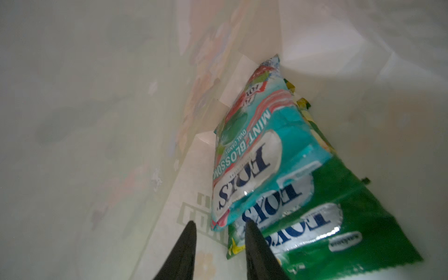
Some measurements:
Gripper needs clearance from the glossy green pouch at (339, 230). Right or left?
left
Is the glossy teal-red mint pouch at (254, 150) to the left of the parallel jaws?
No.
Which vertical direction in the image leads the gripper away from the glossy teal-red mint pouch at (254, 150)?
down
